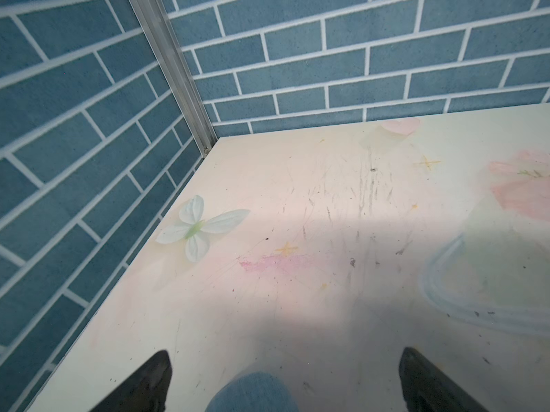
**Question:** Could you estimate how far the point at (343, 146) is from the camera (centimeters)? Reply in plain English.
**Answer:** The point at (343, 146) lies at roughly 35cm from the camera.

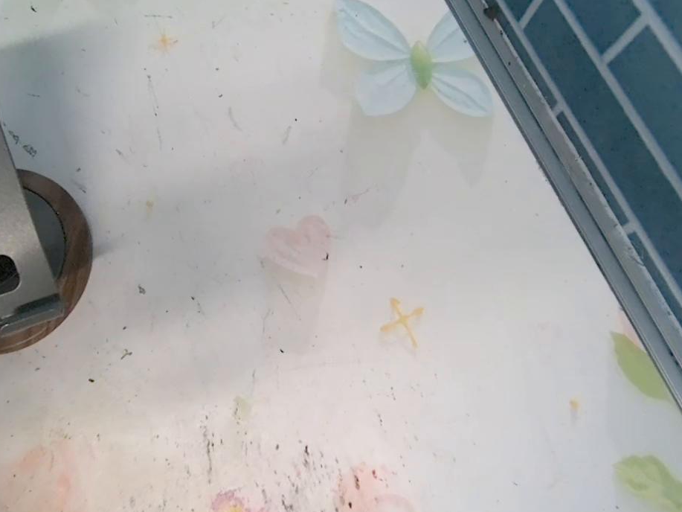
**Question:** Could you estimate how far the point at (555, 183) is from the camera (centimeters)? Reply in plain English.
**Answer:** The point at (555, 183) lies at roughly 33cm from the camera.

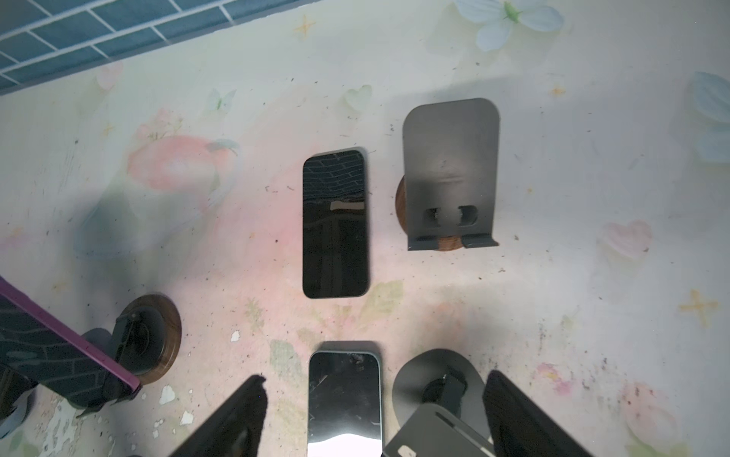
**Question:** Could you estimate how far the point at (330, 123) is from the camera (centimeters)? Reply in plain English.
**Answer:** The point at (330, 123) lies at roughly 31cm from the camera.

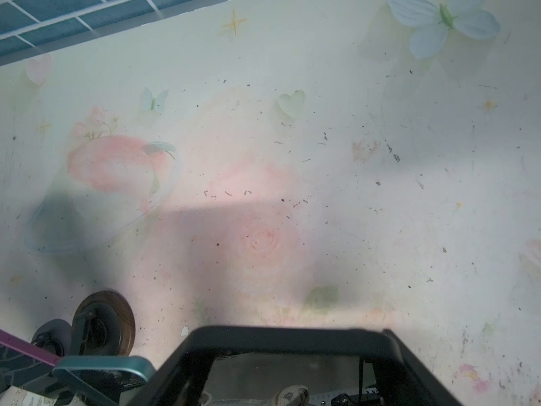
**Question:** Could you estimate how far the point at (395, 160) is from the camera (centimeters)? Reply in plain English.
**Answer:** The point at (395, 160) lies at roughly 24cm from the camera.

